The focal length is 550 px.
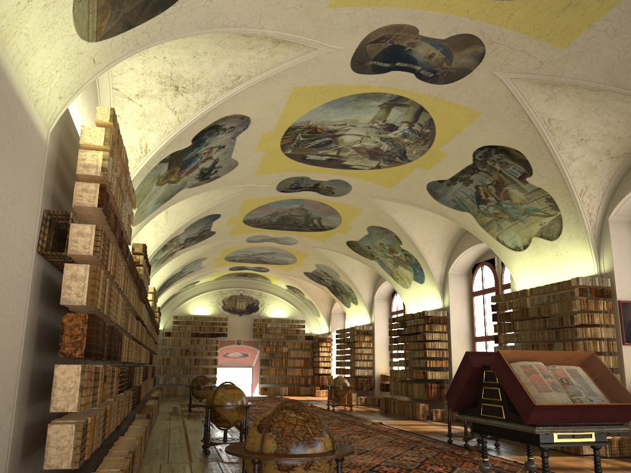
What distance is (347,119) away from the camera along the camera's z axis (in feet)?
42.3

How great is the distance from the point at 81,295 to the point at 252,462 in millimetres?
2707

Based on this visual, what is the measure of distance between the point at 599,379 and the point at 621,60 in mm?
6062

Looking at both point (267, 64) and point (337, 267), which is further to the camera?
point (337, 267)

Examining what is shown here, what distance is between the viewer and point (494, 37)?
9539 millimetres

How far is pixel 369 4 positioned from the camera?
28.2 feet

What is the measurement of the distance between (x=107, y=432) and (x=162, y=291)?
2040 cm

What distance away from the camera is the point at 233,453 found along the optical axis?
5.04m

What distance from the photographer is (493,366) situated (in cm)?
607

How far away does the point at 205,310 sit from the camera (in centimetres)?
3528

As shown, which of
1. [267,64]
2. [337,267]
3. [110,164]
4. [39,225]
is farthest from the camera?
[337,267]

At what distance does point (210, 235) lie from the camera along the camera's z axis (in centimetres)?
2189

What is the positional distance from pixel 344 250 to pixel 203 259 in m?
7.26

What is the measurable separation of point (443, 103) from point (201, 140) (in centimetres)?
527

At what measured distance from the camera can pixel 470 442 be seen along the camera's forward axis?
13.5 meters

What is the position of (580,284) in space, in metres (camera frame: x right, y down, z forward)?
(5.95, 0.83, 12.28)

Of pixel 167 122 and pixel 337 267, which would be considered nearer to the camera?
pixel 167 122

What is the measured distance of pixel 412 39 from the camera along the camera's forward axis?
9.72m

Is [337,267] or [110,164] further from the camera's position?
[337,267]

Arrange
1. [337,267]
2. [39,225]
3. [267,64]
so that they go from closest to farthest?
1. [39,225]
2. [267,64]
3. [337,267]

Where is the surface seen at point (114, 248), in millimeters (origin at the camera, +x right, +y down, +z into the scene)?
(-2792, 15, 7606)

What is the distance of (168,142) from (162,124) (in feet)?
1.24

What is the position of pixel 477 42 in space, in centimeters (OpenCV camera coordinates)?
(289, -365, 972)
